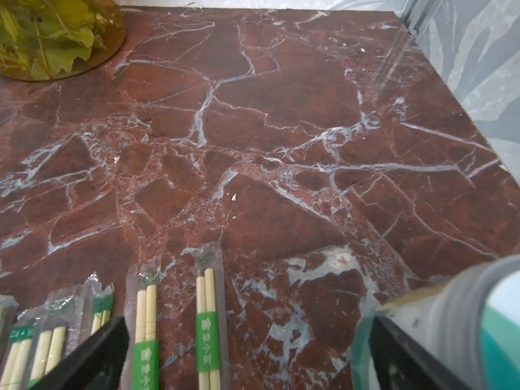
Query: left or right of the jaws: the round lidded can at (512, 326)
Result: Right.
